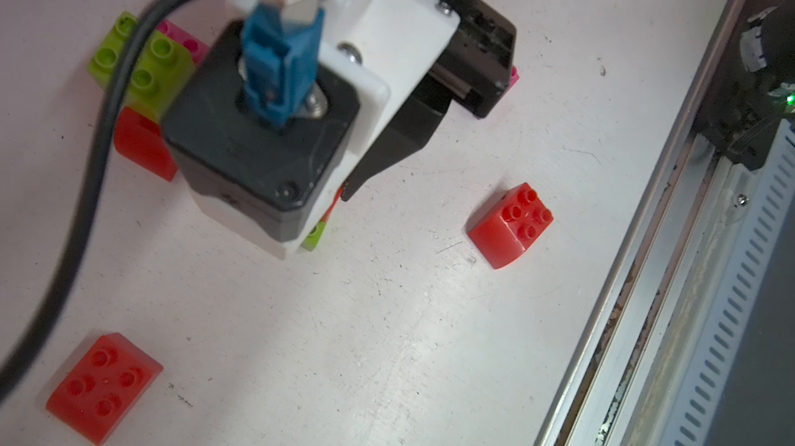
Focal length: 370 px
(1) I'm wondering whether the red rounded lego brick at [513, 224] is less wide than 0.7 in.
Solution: No
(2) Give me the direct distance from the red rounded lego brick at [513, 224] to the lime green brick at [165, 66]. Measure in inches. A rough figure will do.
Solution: 8
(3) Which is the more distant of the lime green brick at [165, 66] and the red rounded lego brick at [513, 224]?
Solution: red rounded lego brick
